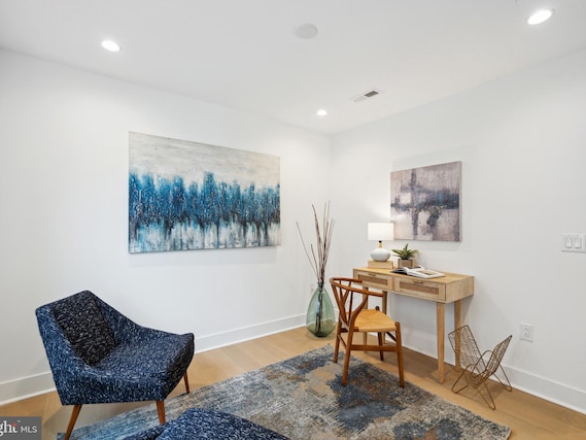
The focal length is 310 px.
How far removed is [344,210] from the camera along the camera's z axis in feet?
13.2

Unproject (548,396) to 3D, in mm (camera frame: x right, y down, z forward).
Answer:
(1887, 1300, 2246)

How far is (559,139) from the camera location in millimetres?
2244

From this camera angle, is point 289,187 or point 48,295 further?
point 289,187

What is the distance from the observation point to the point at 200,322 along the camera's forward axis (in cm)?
313

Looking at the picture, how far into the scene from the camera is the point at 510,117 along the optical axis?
2.51 m

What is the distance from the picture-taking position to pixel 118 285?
2704mm

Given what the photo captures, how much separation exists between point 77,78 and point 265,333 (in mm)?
2993

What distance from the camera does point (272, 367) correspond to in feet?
8.98

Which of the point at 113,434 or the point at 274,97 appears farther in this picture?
the point at 274,97

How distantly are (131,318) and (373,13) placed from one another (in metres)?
2.99

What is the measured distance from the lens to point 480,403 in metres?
2.19

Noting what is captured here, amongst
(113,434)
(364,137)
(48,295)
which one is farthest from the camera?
(364,137)

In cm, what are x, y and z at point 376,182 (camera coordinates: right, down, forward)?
(98, -44, 362)

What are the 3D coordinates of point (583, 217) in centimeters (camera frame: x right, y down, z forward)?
(204, -1, 213)

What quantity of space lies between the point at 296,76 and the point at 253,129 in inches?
40.9

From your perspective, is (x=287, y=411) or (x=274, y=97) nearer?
(x=287, y=411)

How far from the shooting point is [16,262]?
7.56 feet

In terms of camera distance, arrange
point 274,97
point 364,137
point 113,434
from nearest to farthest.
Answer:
point 113,434 < point 274,97 < point 364,137

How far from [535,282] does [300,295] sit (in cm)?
240

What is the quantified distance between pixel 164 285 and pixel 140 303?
0.79 feet

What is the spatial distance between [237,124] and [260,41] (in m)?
1.34

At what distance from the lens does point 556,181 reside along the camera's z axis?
2256 millimetres
